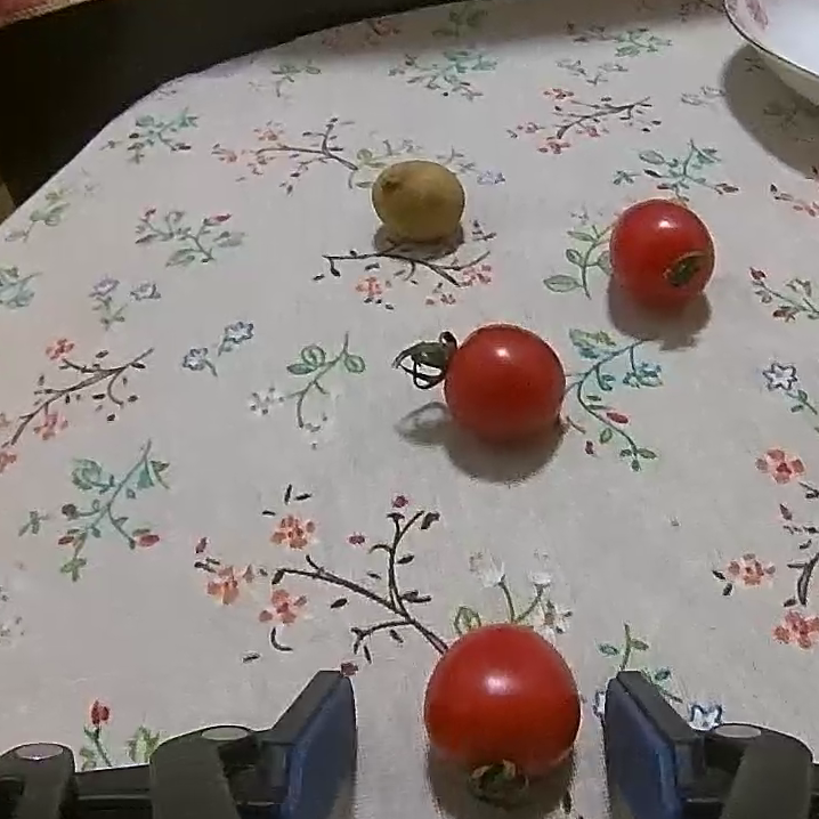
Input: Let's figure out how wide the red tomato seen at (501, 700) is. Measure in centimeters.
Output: 2.9 centimeters
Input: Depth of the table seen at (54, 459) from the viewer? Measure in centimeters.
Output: 22.3 centimeters
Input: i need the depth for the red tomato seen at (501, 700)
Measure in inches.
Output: 5.8 inches
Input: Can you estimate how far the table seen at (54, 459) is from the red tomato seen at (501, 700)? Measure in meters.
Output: 0.155 meters
